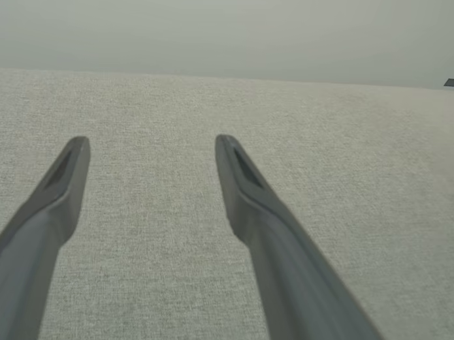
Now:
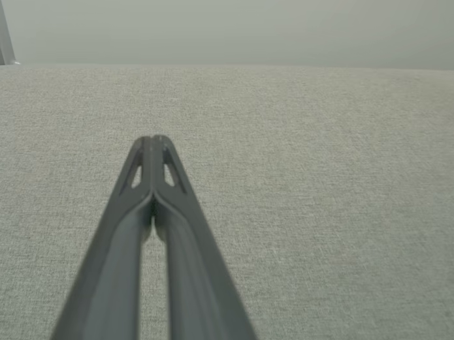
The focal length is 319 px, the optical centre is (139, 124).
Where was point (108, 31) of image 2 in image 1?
[35, 28]
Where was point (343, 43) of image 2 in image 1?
[285, 52]
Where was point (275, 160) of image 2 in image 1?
[205, 206]
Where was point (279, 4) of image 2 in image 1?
[222, 8]
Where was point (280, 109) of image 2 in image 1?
[215, 136]
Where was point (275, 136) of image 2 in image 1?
[206, 171]
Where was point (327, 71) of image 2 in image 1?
[268, 86]
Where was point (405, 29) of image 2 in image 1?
[345, 41]
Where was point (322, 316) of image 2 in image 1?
out of view
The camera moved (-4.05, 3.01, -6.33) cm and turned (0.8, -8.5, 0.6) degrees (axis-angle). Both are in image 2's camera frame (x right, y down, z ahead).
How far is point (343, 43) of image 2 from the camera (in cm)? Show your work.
Match in image 1: (285, 52)
Lens distortion: small
Corrected for the turn = (285, 52) rotated by (-0.8, 8.5, -0.6) degrees = (345, 49)
Parallax in y = 49 - 43 = 6 px, too small to triangulate
Estimated depth: about 66.1 cm
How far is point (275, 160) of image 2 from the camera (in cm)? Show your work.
Match in image 1: (205, 206)
Lens distortion: small
Corrected for the turn = (205, 206) rotated by (-0.8, 8.5, -0.6) degrees = (258, 213)
Parallax in y = 213 - 160 = 53 px
Pixels from centre = 213 - 124 = 89 px
Depth = (focal length * move down - pixels from centre * move ahead) / parallax = (319 * 3.01 - 89 * (-6.33)) / 53 = (960.19 - (-563.37)) / 53 = 1523.56 / 53 = 28.7 cm
